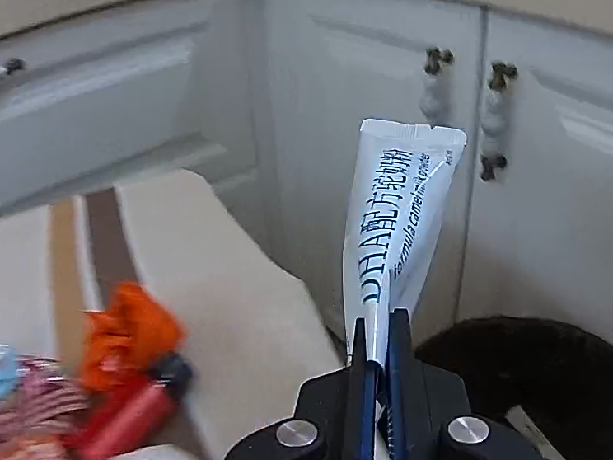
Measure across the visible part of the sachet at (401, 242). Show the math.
True span: about 2.7 cm
Edge pixels: (345, 234), (435, 248)
Span in the image = sqrt((435 - 345)^2 + (248 - 234)^2) = 91 px
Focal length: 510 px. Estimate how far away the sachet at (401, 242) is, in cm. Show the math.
Distance from the camera = focal length * true span / span in the image = 510 * 2.7 / 91 = 15.1 cm
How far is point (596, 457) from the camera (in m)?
0.428
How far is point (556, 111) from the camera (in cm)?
42.2
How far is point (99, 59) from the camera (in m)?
0.569
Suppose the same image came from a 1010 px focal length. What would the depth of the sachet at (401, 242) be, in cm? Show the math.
Distance from the camera = focal length * true span / span in the image = 1010 * 2.7 / 91 = 30.0 cm
